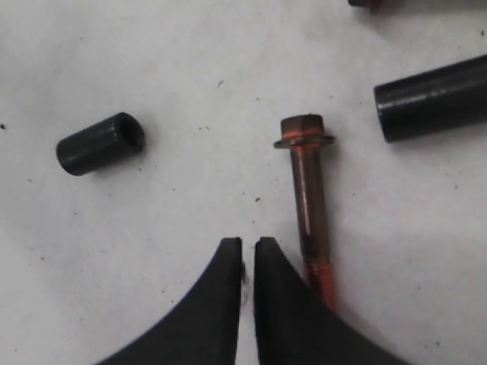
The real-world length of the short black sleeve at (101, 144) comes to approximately 3.8 centimeters.
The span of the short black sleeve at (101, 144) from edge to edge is 1.7 centimeters.
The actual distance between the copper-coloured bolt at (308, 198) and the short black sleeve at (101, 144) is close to 8.7 centimeters.
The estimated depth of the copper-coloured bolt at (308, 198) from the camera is 12.3 centimeters.
